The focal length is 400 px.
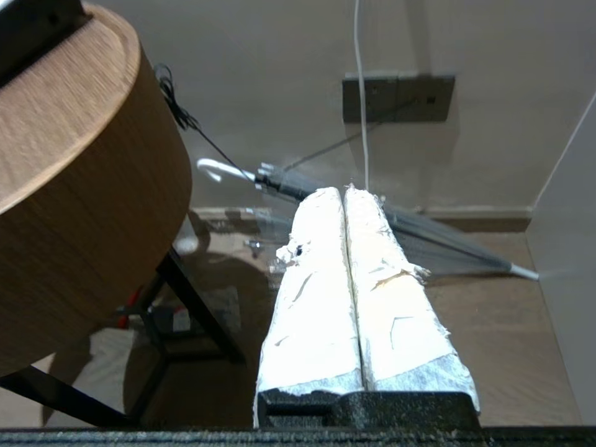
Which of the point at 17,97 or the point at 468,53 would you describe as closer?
the point at 17,97

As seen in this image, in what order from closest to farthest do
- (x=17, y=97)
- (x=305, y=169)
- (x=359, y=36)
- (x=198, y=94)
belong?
1. (x=17, y=97)
2. (x=359, y=36)
3. (x=198, y=94)
4. (x=305, y=169)

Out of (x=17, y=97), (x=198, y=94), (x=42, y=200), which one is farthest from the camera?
(x=198, y=94)

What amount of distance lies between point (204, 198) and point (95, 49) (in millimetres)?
518

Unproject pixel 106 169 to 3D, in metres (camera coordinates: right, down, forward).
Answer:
(-0.149, -0.042, 0.314)

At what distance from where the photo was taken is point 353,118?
68.2cm

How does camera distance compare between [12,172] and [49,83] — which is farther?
[49,83]

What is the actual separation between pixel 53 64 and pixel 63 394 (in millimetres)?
384

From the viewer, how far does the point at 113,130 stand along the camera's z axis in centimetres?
31.2

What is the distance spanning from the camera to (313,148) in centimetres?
74.7

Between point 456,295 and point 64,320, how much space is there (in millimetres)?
693

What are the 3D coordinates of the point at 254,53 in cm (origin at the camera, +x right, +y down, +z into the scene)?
(-6.5, -25.6, 60.5)

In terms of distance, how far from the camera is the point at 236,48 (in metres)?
0.600

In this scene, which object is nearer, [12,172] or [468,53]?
[12,172]

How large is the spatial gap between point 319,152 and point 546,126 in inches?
15.37

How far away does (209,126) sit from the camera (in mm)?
726

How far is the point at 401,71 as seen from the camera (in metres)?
0.606

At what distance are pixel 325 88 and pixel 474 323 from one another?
1.706 feet

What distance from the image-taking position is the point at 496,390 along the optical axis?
689mm

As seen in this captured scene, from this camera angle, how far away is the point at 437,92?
622mm

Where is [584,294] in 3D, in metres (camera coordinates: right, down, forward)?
(0.466, 0.116, 0.635)

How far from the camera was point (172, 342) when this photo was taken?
2.582 feet

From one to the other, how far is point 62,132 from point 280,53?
1.240ft
